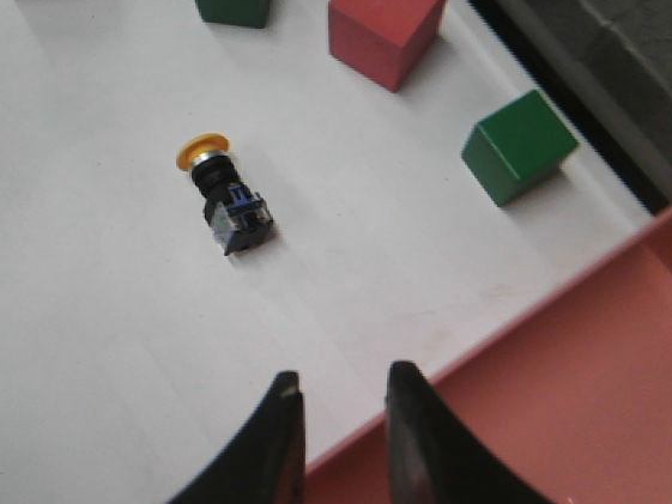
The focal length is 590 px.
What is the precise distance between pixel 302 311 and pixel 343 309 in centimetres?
2.8

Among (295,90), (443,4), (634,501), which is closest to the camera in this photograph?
(634,501)

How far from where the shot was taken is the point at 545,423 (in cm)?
37.9

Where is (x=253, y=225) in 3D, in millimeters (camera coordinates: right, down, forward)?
(-53, -17, 379)

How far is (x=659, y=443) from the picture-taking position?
37.7 centimetres

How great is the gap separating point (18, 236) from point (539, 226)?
14.22 inches

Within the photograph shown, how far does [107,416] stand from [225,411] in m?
0.075

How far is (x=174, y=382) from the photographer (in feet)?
1.276

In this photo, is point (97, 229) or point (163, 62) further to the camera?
point (163, 62)

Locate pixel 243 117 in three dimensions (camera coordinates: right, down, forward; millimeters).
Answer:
(-68, -99, 435)

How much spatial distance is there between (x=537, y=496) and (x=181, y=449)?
1.130ft

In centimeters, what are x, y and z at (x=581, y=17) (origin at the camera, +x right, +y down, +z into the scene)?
(14.6, -14.0, 35.3)

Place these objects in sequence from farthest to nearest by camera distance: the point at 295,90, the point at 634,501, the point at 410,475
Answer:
1. the point at 295,90
2. the point at 634,501
3. the point at 410,475

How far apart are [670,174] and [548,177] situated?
7.5 centimetres

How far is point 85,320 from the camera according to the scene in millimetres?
398

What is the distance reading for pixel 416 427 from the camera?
8.7 cm

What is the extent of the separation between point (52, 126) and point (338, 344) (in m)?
0.259

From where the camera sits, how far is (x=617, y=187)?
41.9cm

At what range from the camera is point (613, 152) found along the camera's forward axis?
42.3 centimetres

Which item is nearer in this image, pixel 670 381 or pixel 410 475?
pixel 410 475

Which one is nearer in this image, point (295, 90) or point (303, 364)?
point (303, 364)

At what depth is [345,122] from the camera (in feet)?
1.425

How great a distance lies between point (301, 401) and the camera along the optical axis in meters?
0.100
